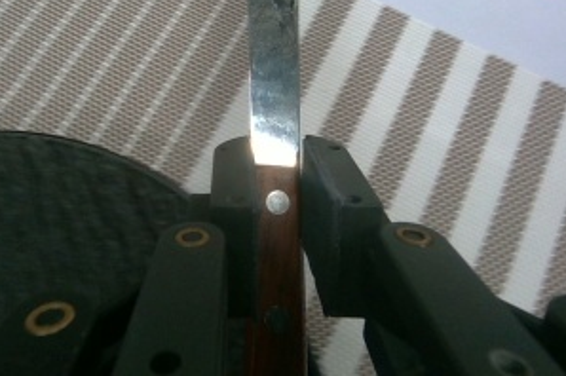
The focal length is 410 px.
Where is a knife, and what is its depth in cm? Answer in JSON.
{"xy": [276, 338], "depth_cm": 8.6}
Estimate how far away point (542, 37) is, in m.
0.164
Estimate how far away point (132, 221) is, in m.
0.124
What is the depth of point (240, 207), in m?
0.075
